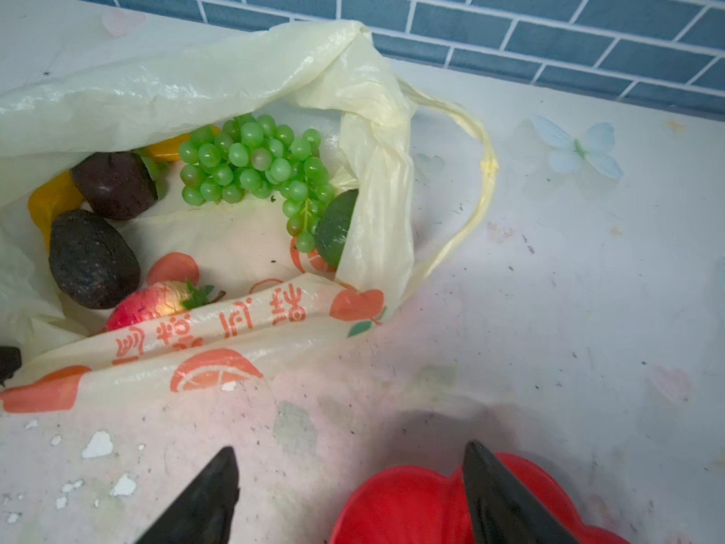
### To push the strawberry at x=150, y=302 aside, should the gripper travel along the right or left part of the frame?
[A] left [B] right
[A]

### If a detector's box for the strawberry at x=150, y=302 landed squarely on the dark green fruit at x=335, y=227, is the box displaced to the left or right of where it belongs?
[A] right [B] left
[A]

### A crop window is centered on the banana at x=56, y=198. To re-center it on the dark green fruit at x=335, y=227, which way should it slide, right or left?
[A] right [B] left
[A]

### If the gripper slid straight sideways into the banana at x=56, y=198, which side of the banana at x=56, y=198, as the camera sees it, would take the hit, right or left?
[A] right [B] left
[A]

